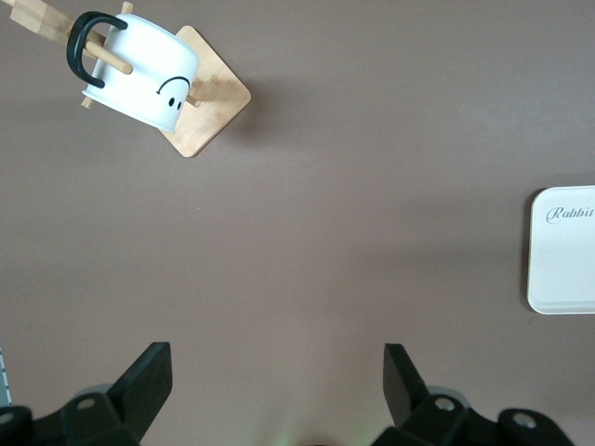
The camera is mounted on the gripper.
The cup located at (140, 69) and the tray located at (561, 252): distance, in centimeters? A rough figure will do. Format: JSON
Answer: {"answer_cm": 68}
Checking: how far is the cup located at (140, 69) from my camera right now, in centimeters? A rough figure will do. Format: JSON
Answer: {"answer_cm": 34}
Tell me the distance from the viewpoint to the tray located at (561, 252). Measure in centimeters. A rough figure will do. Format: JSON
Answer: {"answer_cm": 61}
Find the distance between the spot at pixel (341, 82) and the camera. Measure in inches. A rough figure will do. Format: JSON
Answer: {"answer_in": 24}
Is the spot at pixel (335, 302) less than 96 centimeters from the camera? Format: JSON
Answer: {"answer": true}
